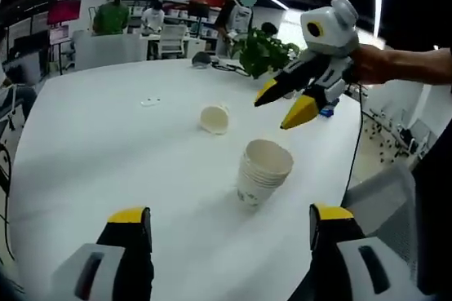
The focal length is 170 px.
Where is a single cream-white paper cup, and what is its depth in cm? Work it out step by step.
Location: (214, 117)
Opposite edges: (214, 105), (214, 134)
Size in pixels = 134 - 105 = 29 px
Real size ≈ 7.5 cm
Depth = focal length × real size / size in pixels = 170 × 7.5 / 29 = 44.0 cm
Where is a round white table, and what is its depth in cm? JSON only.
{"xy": [110, 152], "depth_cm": 30.1}
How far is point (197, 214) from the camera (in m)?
0.246
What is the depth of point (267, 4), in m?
4.902
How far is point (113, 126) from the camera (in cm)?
37.2
